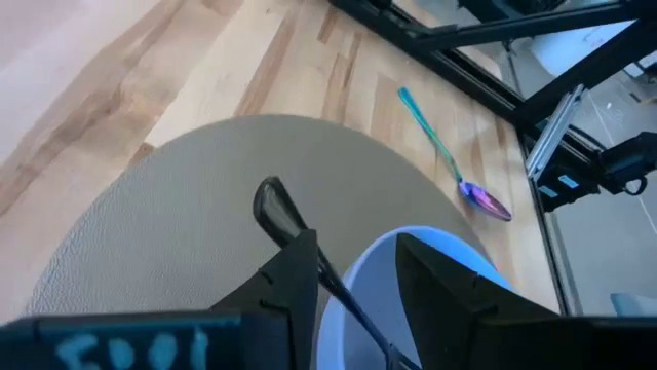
Operator: is the gripper's straight-ahead path more than 0.62 inches wide of the utensil at pixel (x=275, y=210)?
Robot: yes
Operator: In the camera view, which horizontal direction from the gripper is the spoon at pixel (x=451, y=163) in?
Robot: right
Operator: Would a robot that picked up the spoon at pixel (x=451, y=163) and carried it to the utensil at pixel (x=275, y=210) need to move it farther from the camera or closer to the camera?
Robot: closer
